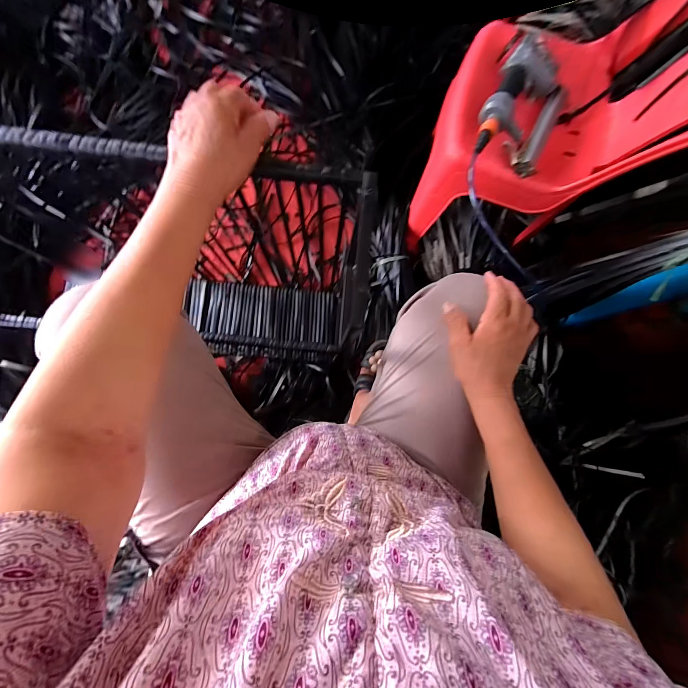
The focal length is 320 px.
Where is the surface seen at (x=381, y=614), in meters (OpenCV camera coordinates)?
(0.021, 0.152, 0.182)

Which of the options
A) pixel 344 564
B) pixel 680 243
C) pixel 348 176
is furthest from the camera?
pixel 680 243

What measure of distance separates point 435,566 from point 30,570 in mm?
223

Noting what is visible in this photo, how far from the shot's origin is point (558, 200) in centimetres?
59.7

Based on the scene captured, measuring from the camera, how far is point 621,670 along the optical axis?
8.59 inches

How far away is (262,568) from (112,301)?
0.218m

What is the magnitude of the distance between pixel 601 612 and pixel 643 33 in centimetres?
91.5

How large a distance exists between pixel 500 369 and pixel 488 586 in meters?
0.213

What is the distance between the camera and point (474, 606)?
193mm

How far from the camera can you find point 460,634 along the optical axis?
0.592 feet

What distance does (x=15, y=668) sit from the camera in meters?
0.137

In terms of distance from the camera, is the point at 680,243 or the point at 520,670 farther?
the point at 680,243

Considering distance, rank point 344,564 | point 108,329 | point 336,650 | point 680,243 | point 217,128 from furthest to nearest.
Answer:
point 680,243 > point 217,128 > point 108,329 > point 344,564 > point 336,650

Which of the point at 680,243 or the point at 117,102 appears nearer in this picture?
the point at 680,243

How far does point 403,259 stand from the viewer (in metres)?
0.837

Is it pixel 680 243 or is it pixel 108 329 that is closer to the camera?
pixel 108 329

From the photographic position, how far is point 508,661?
0.564ft

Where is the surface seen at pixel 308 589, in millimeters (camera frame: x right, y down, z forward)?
(-21, 147, 194)

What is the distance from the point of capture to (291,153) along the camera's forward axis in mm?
920

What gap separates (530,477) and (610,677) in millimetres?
148

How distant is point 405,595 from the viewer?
0.194 m

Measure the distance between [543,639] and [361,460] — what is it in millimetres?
197

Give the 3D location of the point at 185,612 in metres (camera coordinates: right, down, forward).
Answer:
(-0.086, 0.146, 0.176)
